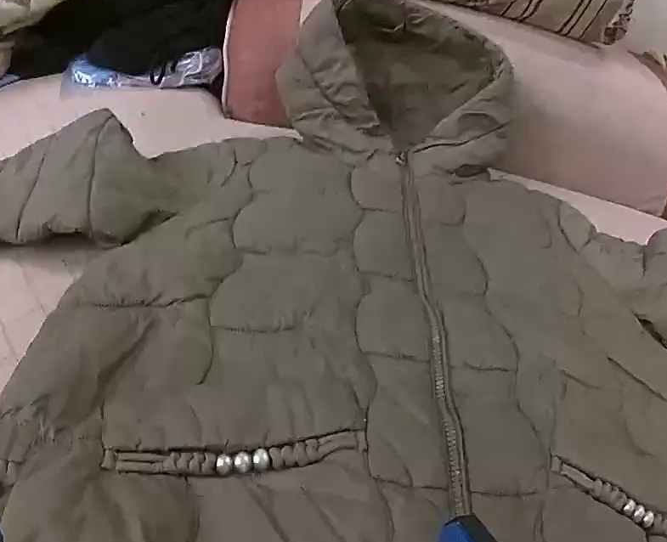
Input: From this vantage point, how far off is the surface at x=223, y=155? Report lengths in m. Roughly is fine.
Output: The camera is 0.55 m from the surface at x=223, y=155.
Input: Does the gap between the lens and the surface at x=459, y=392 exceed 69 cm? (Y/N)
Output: N
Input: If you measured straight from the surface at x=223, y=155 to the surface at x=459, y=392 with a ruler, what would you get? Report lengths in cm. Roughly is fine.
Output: They're about 36 cm apart.
